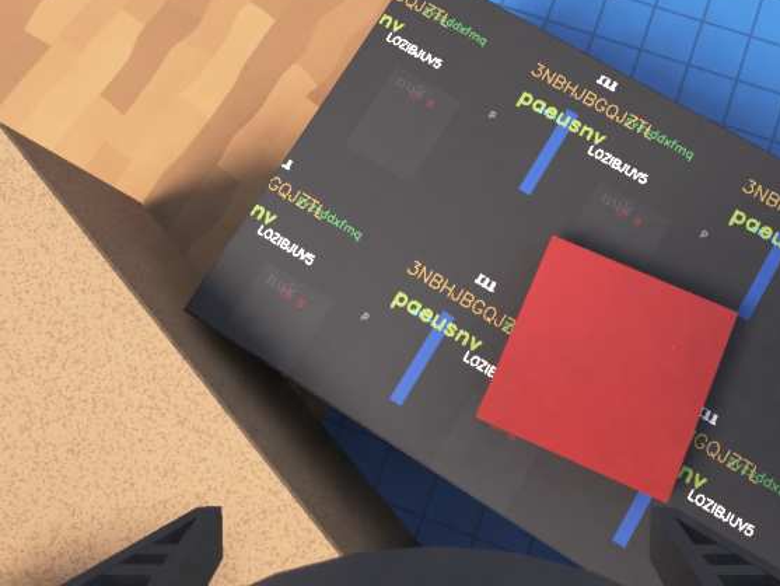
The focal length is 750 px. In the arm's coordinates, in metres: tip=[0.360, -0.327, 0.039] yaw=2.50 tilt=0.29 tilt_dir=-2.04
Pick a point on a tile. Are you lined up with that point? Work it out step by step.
Tile: at (608, 368)
Spot straight below the gripper: (454, 469)
Offset right in the image ≈ 0.045 m
Offset up in the image ≈ 0.035 m
Image right, in the arm's axes = (cos(yaw), sin(yaw)) = (cos(2.50), sin(2.50)) = (-0.801, 0.598)
Image up, in the arm's axes = (-sin(yaw), cos(yaw)) = (-0.598, -0.801)
Move = offset right × image right + offset up × image up = 0.045 × (-0.801, 0.598) + 0.035 × (-0.598, -0.801) = (-0.057, -0.001) m
New position = tip + move = (0.360, -0.327) + (-0.057, -0.001) = (0.303, -0.328) m
Distance to move = √((-0.057)² + (-0.001)²) = 0.057 m
Lined up (within 0.02 m)? 0.057 ≥ 0.02, so no
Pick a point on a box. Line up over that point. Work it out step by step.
Box: at (458, 244)
Spot straight below the gripper: (454, 469)
Offset right in the image ≈ 0.003 m
Offset up in the image ≈ 0.072 m
Image right, in the arm's axes = (cos(yaw), sin(yaw)) = (cos(2.50), sin(2.50)) = (-0.801, 0.598)
Image up, in the arm's axes = (-sin(yaw), cos(yaw)) = (-0.598, -0.801)
Move = offset right × image right + offset up × image up = 0.003 × (-0.801, 0.598) + 0.072 × (-0.598, -0.801) = (-0.045, -0.056) m
New position = tip + move = (0.360, -0.327) + (-0.045, -0.056) = (0.315, -0.383) m
Distance to move = √((-0.045)² + (-0.056)²) = 0.072 m
Lined up before the move (within 0.02 m)? 0.072 ≥ 0.02, so no
